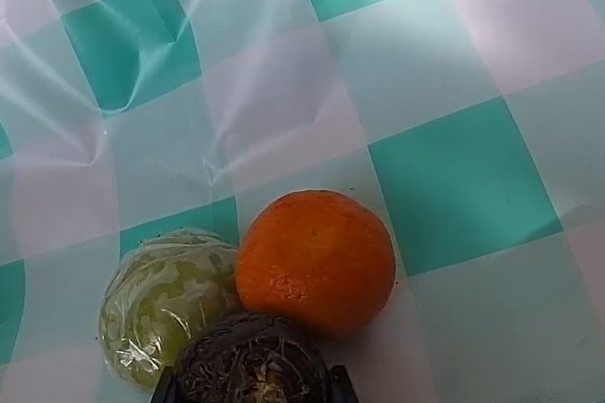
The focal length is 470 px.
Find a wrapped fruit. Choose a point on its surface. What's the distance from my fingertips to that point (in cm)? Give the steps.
Where the fingertips would meet: pixel (257, 395), depth ~ 12.9 cm
Wrapped fruit: pixel (162, 310), depth ~ 13.3 cm
Ahead = object depth - fingertip depth = 13.3 - 12.9 = 0.4 cm
Right of the fingertips ~ -2.7 cm
Down from the fingertips ~ -2.4 cm
Straight-line distance = sqrt(ahead**2 + right**2 + down**2) = sqrt(0.4**2 + (-2.7)**2 + (-2.4)**2) = 3.6 cm
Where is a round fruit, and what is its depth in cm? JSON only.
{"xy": [252, 384], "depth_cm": 10.1}
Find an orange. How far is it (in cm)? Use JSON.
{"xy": [316, 270], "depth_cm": 11.6}
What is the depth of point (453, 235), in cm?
14.4
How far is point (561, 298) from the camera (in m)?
0.117
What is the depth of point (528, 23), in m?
0.141
